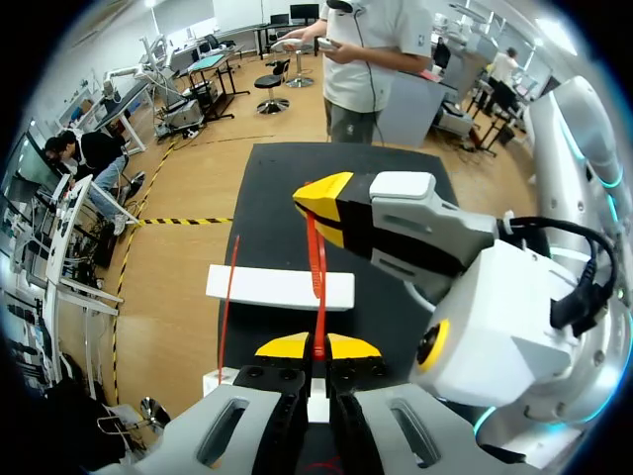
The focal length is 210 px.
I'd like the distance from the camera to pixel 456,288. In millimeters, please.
89mm.
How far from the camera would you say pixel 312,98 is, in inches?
79.8in.
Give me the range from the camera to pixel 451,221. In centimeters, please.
7.9cm.
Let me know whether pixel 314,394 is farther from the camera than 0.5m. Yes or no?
No.
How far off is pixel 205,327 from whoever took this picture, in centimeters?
111.5cm.
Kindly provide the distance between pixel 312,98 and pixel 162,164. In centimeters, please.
183.9cm.
